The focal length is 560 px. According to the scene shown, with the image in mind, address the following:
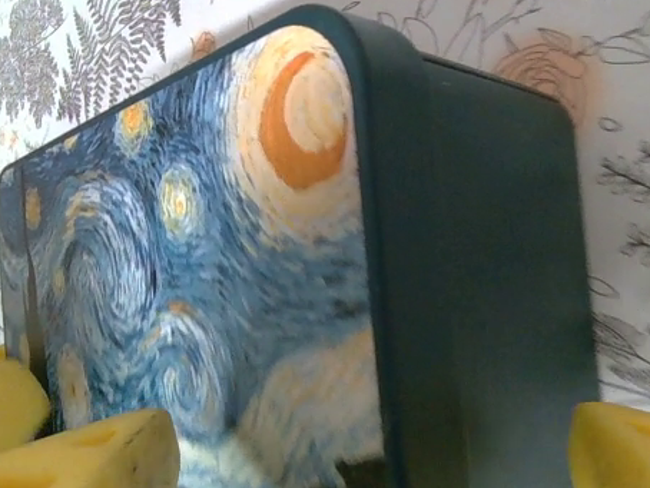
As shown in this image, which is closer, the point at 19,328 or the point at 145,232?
the point at 145,232

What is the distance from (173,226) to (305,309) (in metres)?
0.039

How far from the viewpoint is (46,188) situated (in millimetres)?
161

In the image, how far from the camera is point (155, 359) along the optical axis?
11.9 cm

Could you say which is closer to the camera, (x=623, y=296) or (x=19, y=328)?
(x=623, y=296)

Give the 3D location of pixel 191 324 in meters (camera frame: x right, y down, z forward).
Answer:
(-0.025, 0.015, 0.108)

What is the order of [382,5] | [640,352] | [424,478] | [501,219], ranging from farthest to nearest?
1. [382,5]
2. [640,352]
3. [501,219]
4. [424,478]

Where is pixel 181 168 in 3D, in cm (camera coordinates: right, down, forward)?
(-2.7, -1.4, 10.7)

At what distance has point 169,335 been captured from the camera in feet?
0.375

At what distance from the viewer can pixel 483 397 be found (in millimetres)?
88

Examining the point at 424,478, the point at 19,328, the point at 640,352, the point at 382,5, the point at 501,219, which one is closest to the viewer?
the point at 424,478

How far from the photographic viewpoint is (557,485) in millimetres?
105

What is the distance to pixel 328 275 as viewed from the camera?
80 millimetres

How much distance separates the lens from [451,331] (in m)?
0.082

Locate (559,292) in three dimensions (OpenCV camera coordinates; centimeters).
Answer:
(4.8, 1.0, 11.2)

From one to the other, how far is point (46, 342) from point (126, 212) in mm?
67

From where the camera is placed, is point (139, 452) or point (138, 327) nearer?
point (139, 452)

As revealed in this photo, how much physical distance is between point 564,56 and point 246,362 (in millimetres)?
99

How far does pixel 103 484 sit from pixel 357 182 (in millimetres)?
50

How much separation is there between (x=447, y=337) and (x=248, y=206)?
1.49 inches

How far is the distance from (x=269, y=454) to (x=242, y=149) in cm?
5.0

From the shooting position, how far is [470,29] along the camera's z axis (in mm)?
144

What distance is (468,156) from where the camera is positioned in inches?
3.60
